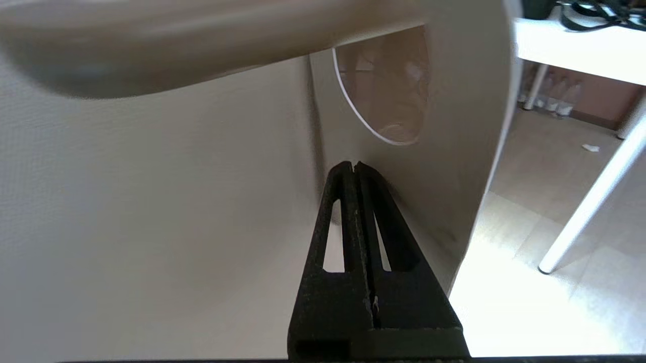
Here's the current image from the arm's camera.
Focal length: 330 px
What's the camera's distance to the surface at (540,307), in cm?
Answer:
102.6 centimetres.
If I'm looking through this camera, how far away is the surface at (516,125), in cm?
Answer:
170.3 centimetres.
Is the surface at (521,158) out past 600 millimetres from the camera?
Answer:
Yes.
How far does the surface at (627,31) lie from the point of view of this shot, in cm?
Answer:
80.5 centimetres.
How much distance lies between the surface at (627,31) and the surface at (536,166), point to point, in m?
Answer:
0.770 metres.
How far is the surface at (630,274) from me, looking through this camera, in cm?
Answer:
110.0 centimetres.
